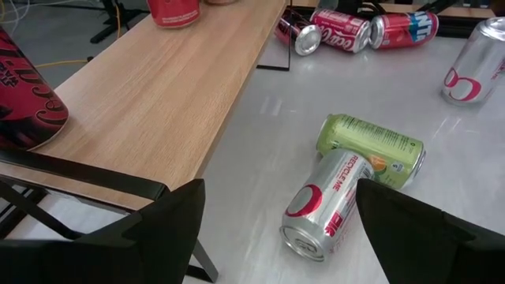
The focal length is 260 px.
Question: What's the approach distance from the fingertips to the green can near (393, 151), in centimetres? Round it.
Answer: Estimated 18 cm.

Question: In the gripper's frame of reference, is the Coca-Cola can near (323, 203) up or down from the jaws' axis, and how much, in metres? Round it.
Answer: It's 0.09 m down.

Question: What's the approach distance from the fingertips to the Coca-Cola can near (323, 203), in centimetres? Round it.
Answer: Estimated 12 cm.

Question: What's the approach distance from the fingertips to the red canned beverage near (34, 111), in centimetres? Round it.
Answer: Estimated 9 cm.

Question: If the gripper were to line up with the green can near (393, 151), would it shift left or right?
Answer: Hmm, right.

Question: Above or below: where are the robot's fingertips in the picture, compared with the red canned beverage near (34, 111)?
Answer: The robot's fingertips appear below the red canned beverage near (34, 111) in the picture.

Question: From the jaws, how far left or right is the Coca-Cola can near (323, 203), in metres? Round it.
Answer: Something like 0.06 m right.

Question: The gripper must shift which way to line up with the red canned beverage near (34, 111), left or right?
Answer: Looks like left.

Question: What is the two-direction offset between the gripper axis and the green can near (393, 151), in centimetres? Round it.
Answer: You'd move 15 cm right and 5 cm down.

